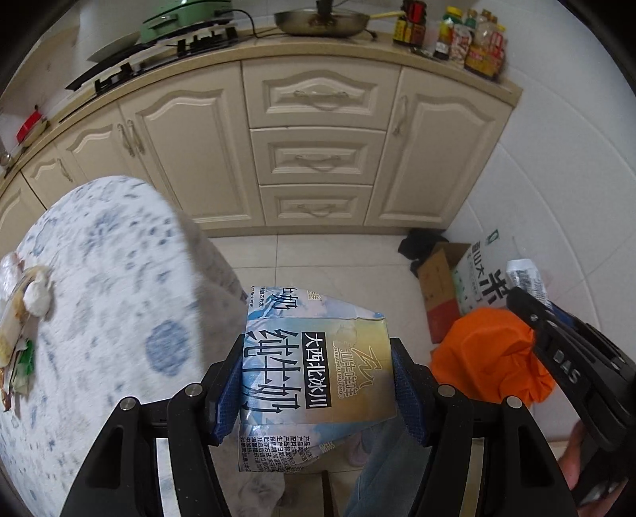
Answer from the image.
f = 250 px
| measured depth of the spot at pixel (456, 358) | 513 mm |
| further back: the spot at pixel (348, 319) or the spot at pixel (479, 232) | the spot at pixel (479, 232) |
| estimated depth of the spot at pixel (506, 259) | 528 mm |
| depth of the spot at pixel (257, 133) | 609 mm |
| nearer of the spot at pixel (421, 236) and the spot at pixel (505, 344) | the spot at pixel (505, 344) |
